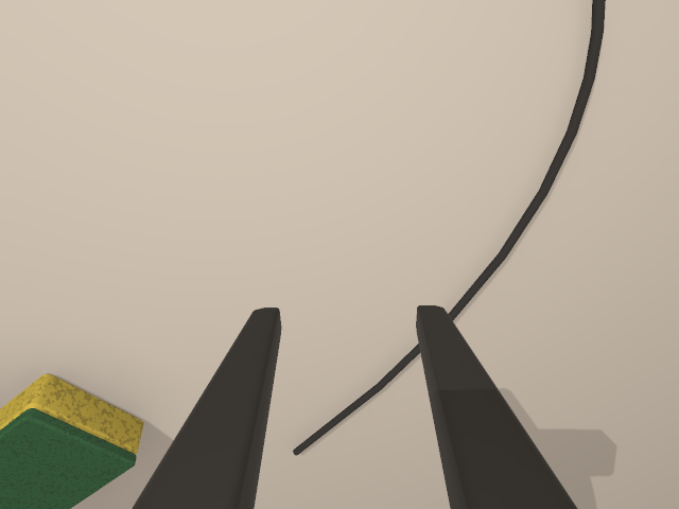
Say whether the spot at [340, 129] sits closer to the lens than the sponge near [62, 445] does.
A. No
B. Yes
B
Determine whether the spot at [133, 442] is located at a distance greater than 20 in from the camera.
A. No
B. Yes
A
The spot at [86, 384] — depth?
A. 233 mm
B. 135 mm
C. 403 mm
A
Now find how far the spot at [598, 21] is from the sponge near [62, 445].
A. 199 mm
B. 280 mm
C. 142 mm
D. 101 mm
B
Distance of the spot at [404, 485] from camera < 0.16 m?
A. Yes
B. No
B
